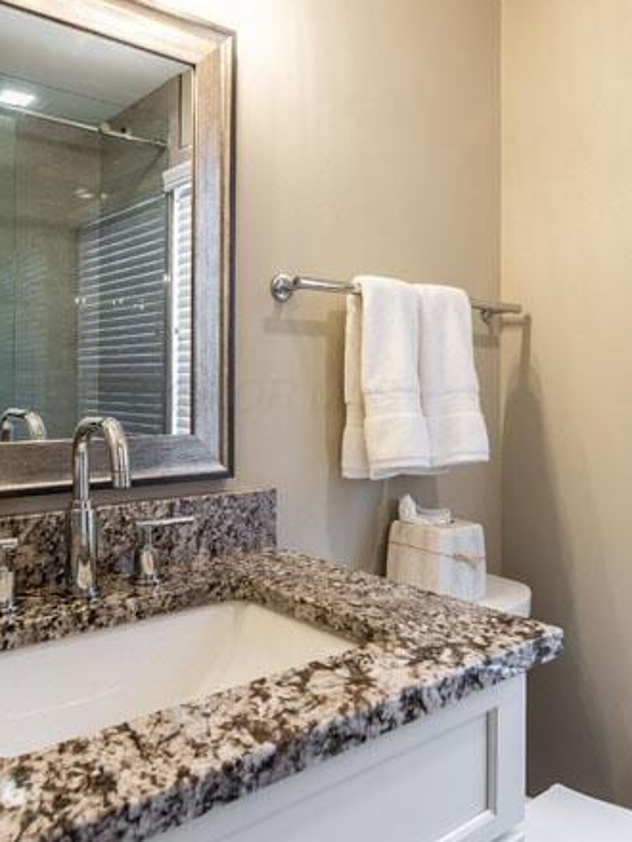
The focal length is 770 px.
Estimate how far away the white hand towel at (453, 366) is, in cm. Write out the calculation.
Edge pixels: (437, 286), (461, 467)
Physical size ≈ 35.2 cm
Apparent size = √((461 - 437)² + (467 - 286)²) = 183 px
Distance = focal length × physical size / apparent size = 770 × 35.2 / 183 = 148.1 cm
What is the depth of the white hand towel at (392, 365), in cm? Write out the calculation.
Edge pixels: (384, 277), (383, 480)
Physical size ≈ 36.6 cm
Apparent size = √((384 - 383)² + (480 - 277)²) = 203 px
Distance = focal length × physical size / apparent size = 770 × 36.6 / 203 = 138.8 cm
